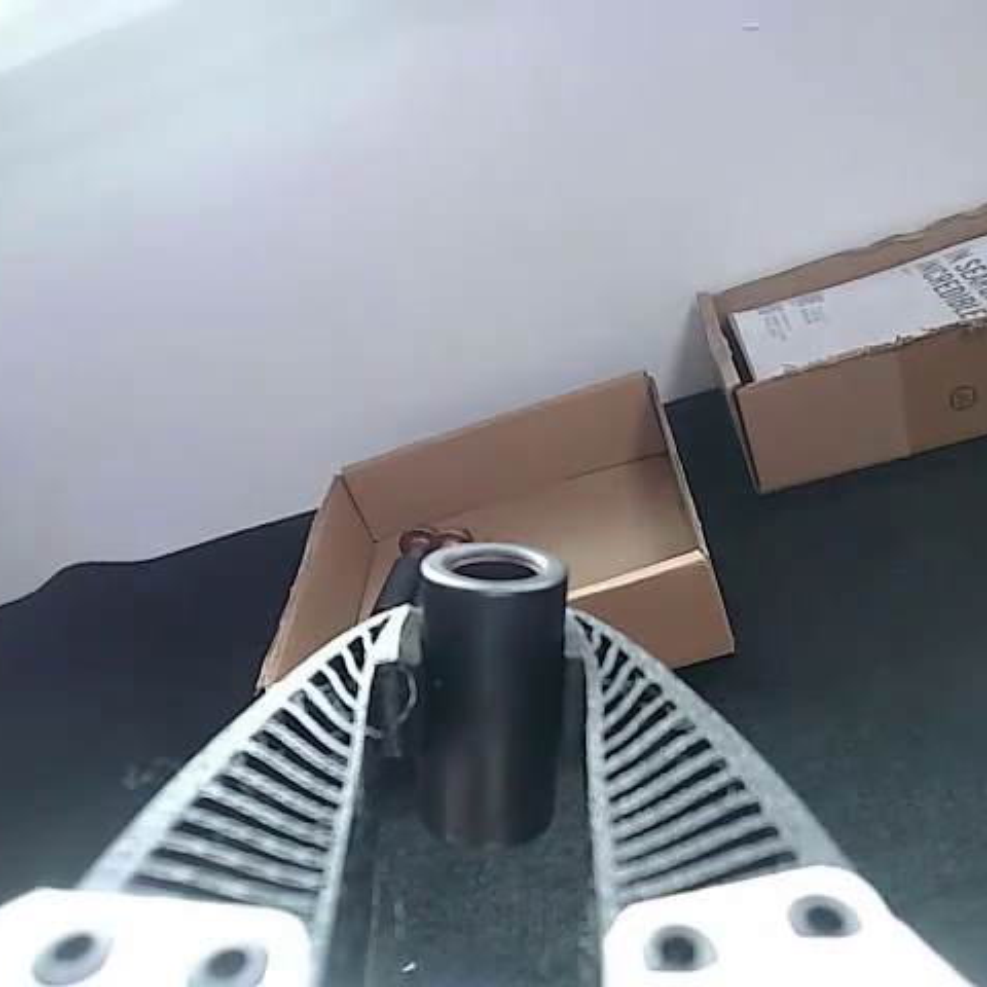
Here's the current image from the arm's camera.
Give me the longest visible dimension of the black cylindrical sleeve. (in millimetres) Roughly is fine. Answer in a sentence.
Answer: Measured end to end, the black cylindrical sleeve is approximately 40 mm.
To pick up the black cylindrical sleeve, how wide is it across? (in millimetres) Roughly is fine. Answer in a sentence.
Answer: The black cylindrical sleeve is approximately 19 mm in width.
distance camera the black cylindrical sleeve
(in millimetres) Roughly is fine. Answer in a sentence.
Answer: From where the picture was taken, the black cylindrical sleeve is about 120 mm away.
